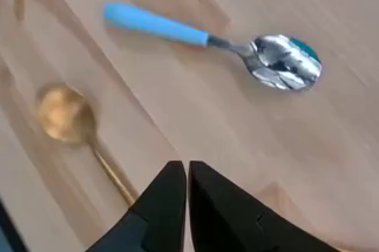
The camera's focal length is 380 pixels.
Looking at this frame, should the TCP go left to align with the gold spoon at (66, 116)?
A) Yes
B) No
A)
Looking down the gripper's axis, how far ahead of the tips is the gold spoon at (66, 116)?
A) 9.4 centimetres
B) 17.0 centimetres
B)
